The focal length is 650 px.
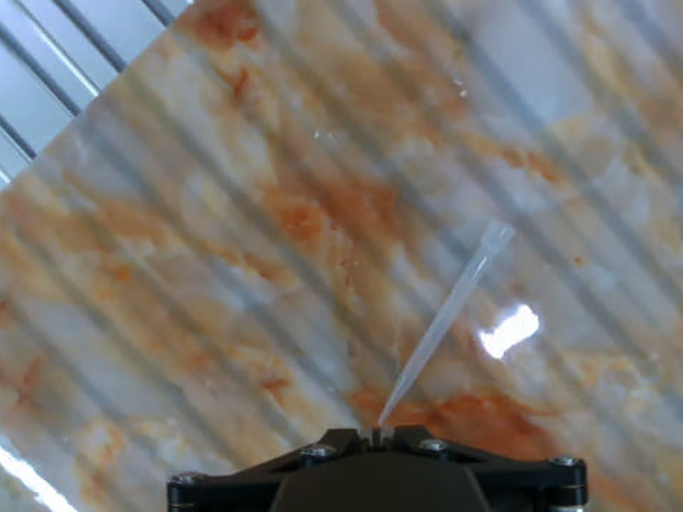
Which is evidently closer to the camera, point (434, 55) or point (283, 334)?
point (434, 55)

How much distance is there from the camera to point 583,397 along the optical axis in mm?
399

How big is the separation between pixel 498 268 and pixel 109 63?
0.263 meters

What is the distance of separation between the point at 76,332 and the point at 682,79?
399 millimetres

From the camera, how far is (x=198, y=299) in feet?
1.367

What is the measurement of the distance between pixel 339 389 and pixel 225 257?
0.111 metres

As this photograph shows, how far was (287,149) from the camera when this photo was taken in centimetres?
39.3

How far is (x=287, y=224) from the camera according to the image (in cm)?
40.1

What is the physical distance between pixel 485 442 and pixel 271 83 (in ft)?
0.853

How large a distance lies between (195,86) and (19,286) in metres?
0.172

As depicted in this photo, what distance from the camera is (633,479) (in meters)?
0.405

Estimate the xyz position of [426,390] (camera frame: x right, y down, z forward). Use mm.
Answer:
(54, 86, 410)

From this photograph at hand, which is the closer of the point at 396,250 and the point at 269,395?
the point at 396,250

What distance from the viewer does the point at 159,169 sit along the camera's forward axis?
0.405 m

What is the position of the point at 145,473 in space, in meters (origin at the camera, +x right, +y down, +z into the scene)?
(-0.131, 0.146, 0.444)

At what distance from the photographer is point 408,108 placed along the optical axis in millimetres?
380

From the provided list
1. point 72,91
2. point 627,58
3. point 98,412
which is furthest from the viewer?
point 98,412

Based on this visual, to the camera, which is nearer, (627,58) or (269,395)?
(627,58)

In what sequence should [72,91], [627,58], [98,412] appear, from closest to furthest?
1. [627,58]
2. [72,91]
3. [98,412]

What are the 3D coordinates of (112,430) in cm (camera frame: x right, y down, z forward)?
(-15.1, 11.6, 44.0)

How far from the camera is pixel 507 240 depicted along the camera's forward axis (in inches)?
15.21

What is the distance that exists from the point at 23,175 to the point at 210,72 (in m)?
0.134

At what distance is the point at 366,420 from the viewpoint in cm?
41.8
